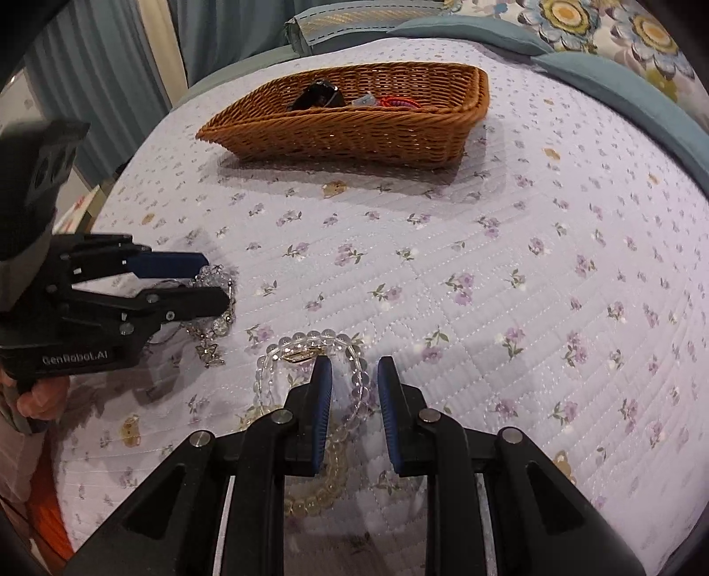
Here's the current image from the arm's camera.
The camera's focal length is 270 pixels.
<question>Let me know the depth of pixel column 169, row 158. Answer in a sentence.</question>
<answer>The distance between the lens and pixel column 169, row 158 is 332 millimetres.</answer>
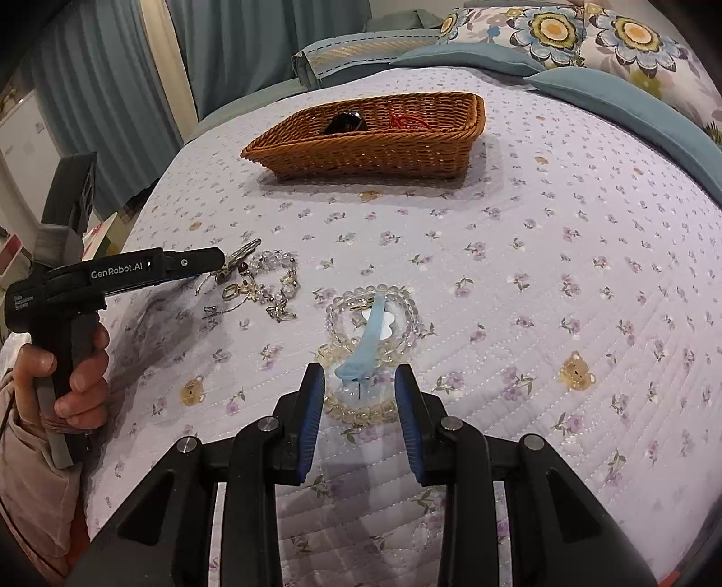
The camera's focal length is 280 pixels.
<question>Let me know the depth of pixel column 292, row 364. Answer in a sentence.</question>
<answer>The distance between the lens and pixel column 292, row 364 is 157 millimetres.</answer>
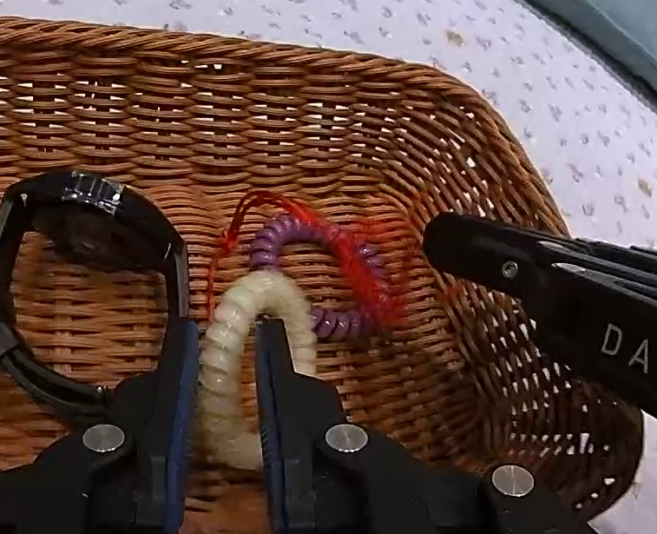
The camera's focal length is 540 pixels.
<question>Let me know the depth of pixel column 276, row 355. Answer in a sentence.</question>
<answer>The distance between the lens and pixel column 276, row 355 is 107 millimetres.</answer>
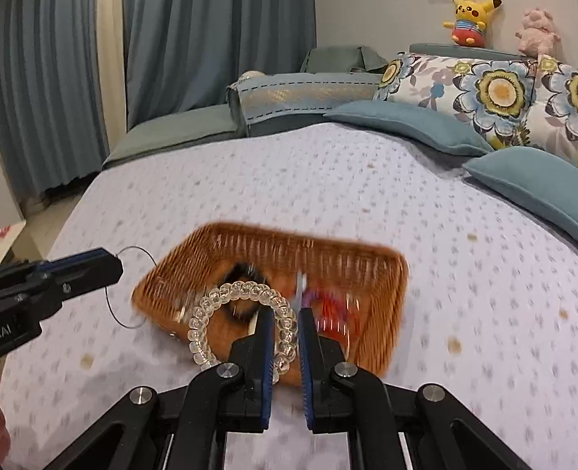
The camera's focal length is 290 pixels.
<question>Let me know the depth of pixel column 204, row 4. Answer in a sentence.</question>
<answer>The distance between the lens and pixel column 204, row 4 is 1614 millimetres.</answer>
